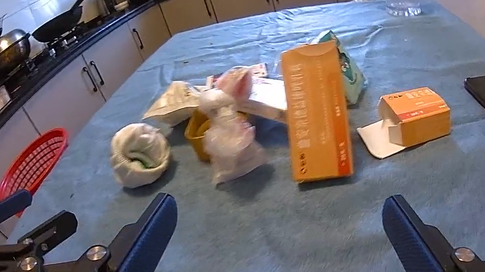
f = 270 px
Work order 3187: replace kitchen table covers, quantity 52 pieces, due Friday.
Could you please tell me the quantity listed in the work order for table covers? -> 52 pieces
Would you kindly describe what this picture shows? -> A robot's gripper reaches toward a cloth-covered table in a kitchen, where cartons, crumpled plastic and other packaging are spread out.
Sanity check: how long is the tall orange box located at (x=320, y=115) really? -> It's about 0.107 meters long.
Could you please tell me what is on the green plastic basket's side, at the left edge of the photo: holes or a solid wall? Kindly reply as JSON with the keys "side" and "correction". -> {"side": "holes", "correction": "The plastic basket at the left edge is red, not green."}
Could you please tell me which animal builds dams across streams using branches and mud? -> Beavers build dams across streams using branches and mud.
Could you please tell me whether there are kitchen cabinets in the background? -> Yes, there are white cabinets with dark handles in the background.
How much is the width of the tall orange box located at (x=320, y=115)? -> Probably around 0.048 meters.
